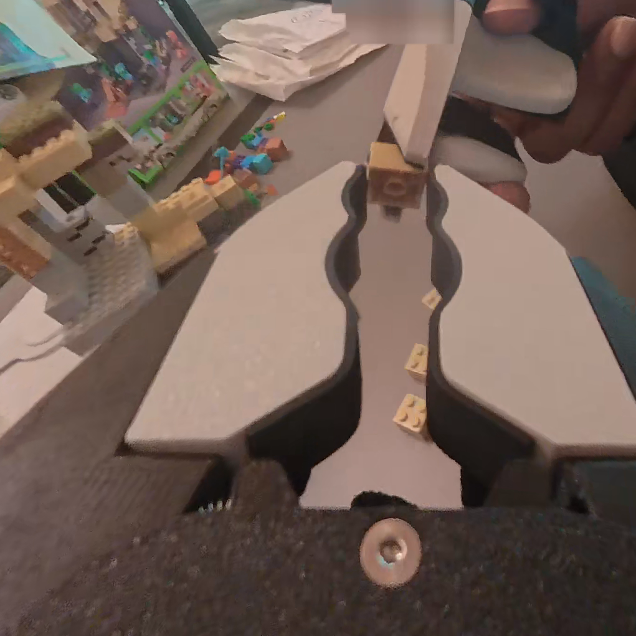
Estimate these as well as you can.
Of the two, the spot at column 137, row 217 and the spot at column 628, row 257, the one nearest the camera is the spot at column 628, row 257.
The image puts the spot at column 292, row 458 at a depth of 76 millimetres.
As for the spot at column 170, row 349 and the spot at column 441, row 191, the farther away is the spot at column 441, row 191.
